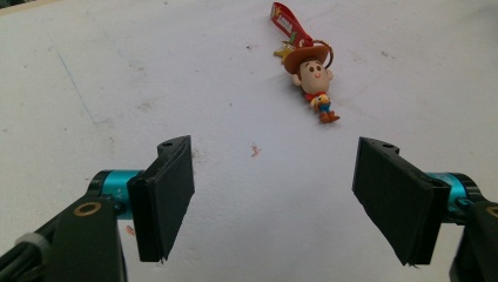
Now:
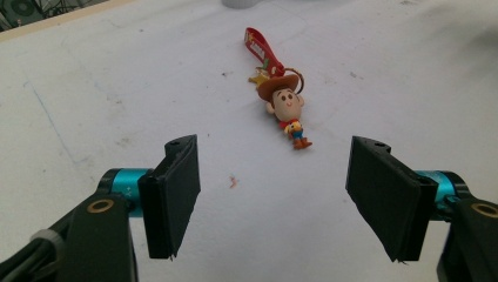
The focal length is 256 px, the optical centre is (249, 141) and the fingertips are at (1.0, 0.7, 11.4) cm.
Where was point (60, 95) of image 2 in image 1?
[83, 60]
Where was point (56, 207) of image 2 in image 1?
[76, 164]
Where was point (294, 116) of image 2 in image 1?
[321, 89]
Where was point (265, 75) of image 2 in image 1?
[291, 48]
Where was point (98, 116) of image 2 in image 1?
[119, 81]
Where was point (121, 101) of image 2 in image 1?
[143, 68]
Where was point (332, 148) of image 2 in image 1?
[361, 124]
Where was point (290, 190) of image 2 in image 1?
[315, 163]
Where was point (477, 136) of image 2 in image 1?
out of view
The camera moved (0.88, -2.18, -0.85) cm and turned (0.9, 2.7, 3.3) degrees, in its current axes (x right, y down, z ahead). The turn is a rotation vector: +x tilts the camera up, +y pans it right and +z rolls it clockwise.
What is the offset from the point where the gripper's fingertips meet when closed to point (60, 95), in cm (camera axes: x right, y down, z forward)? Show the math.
Match in image 1: (83, 60)
Lens distortion: small
Without the rotation = (83, 60) rotated by (-0.9, -2.7, -3.3) degrees = (62, 72)
Shift in y = 72 − 95 = -23 px
Pixels from centre = 72 − 141 = -69 px
Depth = (focal length × move down − pixels from centre × move ahead) / shift = (256 × (-2.18) − (-69) × (-0.85)) / (-23) = (-558.08 − 58.65) / (-23) = -616.73 / (-23) = 26.8 cm
Right of the camera ≈ -20.0 cm
Down from the camera ≈ -4.8 cm
From the fingertips = (right, down, depth) − fingertips = (-20.0, -4.8, 26.8) − (1.0, 0.7, 11.4) = (-21.0, -5.5, 15.4) cm
Between the fingers? no
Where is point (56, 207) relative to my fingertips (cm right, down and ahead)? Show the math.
Match in image 1: (76, 164)
Lens distortion: small
Without the rotation = (76, 164) rotated by (-0.9, -2.7, -3.3) degrees = (59, 180)
Shift in y = 180 − 207 = -27 px
Pixels from centre = 180 − 141 = 39 px
Depth = (focal length × move down − pixels from centre × move ahead) / shift = (256 × (-2.18) − 39 × (-0.85)) / (-27) = (-558.08 − (-33.15)) / (-27) = -524.93 / (-27) = 19.4 cm
Right of the camera ≈ -14.8 cm
Down from the camera ≈ 5.1 cm
From the fingertips = (right, down, depth) − fingertips = (-14.8, 5.1, 19.4) − (1.0, 0.7, 11.4) = (-15.8, 4.4, 8.0) cm
Between the fingers? no
